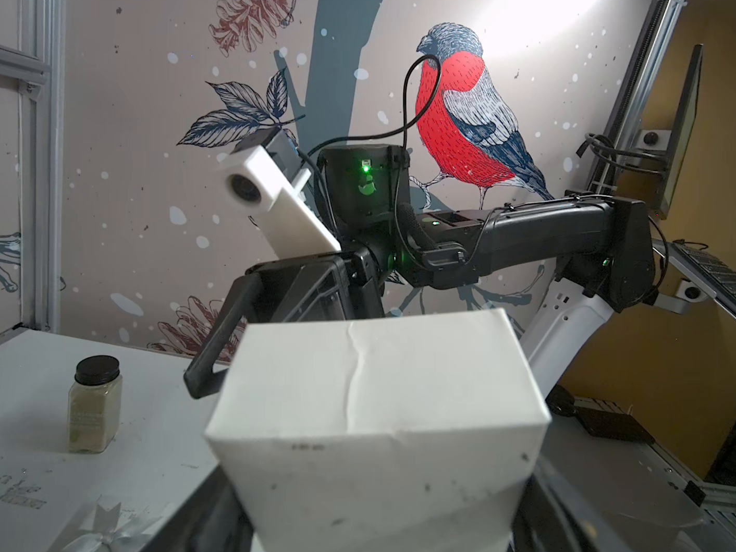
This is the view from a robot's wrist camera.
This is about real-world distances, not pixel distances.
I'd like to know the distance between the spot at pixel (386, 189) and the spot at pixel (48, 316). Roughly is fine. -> 76 centimetres
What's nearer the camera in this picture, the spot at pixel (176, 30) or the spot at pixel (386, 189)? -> the spot at pixel (386, 189)
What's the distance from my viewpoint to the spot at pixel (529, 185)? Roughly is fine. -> 69 centimetres
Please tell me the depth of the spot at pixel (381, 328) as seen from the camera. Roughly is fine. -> 9 centimetres
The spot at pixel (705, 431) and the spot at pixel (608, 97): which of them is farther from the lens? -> the spot at pixel (705, 431)
